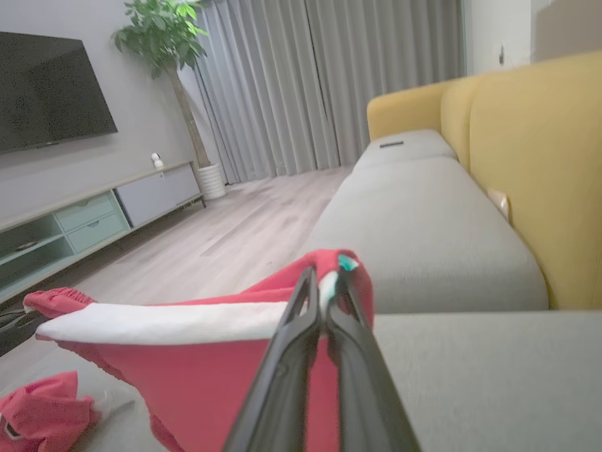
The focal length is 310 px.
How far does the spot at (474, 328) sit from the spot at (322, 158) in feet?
11.9

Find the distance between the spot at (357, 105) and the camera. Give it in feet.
11.7

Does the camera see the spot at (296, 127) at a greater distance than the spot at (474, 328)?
Yep

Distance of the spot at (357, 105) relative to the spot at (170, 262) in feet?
8.7

